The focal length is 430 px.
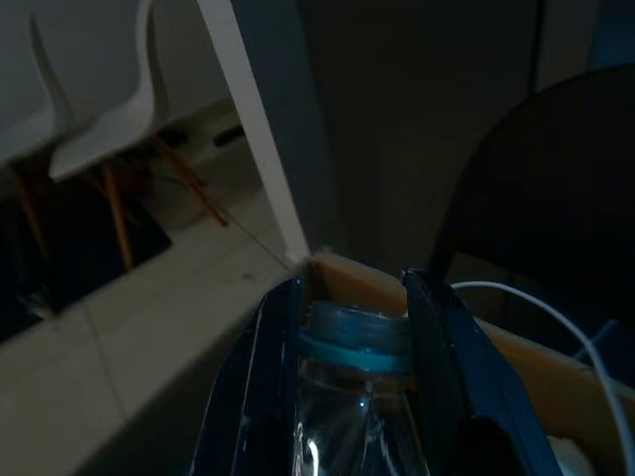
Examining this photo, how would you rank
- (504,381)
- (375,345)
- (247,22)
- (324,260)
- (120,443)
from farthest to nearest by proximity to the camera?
(247,22)
(324,260)
(120,443)
(375,345)
(504,381)

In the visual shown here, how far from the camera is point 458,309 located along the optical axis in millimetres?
86

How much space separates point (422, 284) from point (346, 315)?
19 mm

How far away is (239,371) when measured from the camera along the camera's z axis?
7.7 centimetres

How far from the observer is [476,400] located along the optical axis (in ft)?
0.218

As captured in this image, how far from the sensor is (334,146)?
955mm

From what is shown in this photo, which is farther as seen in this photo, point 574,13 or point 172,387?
point 574,13

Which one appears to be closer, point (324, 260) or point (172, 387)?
point (172, 387)

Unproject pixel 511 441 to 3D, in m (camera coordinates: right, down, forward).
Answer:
(0.027, 0.029, 0.061)

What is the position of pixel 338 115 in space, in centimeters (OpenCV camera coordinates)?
(4.2, -24.9, 87.6)

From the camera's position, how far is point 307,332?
0.314 ft

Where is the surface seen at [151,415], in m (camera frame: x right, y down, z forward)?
(-0.129, 0.138, 0.340)

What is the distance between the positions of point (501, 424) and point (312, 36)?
0.836m

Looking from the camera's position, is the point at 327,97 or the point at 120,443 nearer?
the point at 120,443

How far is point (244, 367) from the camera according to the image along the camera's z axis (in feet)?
0.251

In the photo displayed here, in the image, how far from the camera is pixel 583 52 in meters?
0.442

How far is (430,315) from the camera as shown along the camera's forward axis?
0.087 m

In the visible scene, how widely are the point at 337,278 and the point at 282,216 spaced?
0.676 meters

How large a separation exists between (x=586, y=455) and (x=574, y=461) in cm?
1.2

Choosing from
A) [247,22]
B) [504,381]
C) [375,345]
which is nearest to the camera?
[504,381]

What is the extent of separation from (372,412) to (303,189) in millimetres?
909

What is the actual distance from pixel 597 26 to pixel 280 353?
49.7 centimetres

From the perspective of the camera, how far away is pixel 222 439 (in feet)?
0.214
